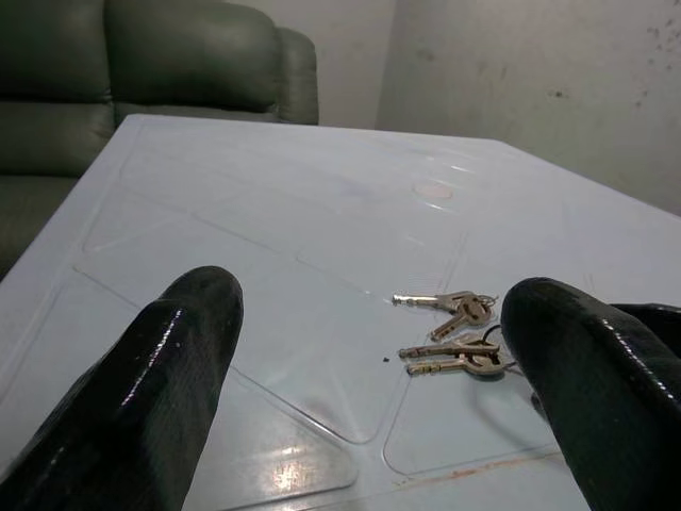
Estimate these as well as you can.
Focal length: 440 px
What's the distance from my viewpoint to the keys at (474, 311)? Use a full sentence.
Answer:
The camera sees the keys at (474, 311) at a depth of 10.9 inches.
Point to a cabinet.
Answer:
I can't spot any cabinet.
